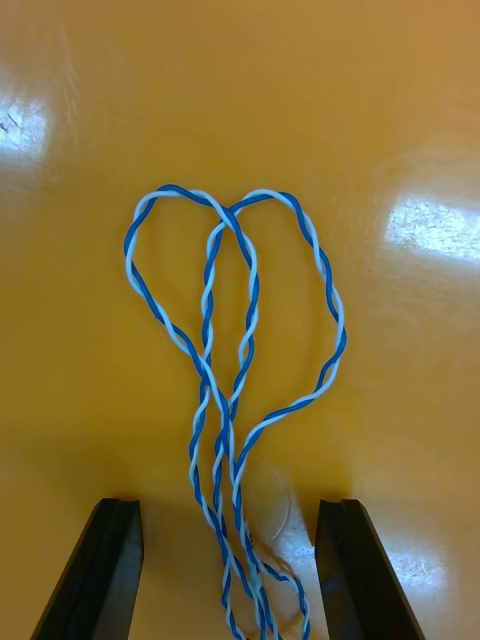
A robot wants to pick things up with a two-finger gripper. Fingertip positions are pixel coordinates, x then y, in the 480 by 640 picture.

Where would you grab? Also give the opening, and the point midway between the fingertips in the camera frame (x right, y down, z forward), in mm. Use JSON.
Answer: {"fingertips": [[231, 353], [426, 352]], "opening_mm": 45, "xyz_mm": [22, 8, 90]}

